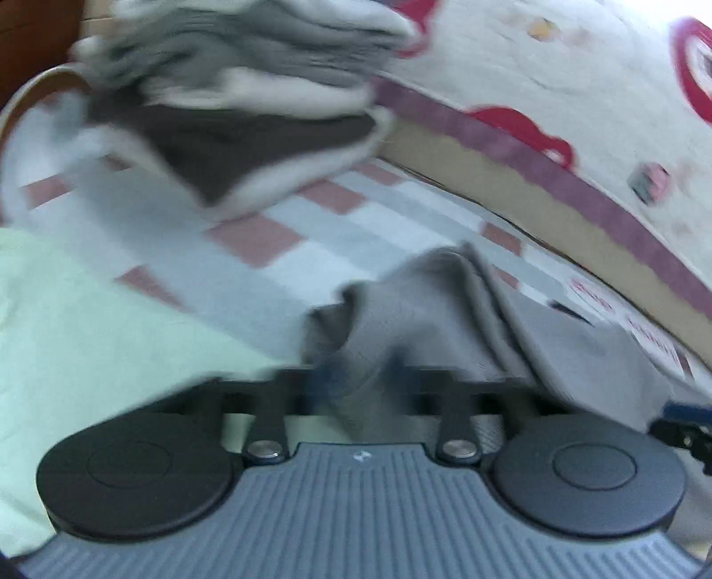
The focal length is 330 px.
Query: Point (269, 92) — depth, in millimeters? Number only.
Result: 236
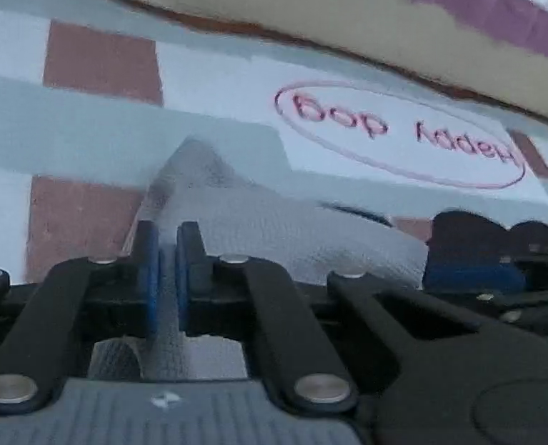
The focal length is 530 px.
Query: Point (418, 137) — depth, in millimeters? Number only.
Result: 402
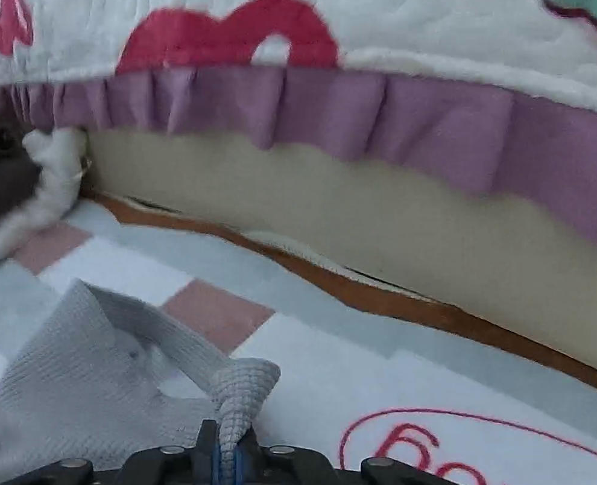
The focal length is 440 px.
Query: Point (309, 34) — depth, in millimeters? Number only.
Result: 204
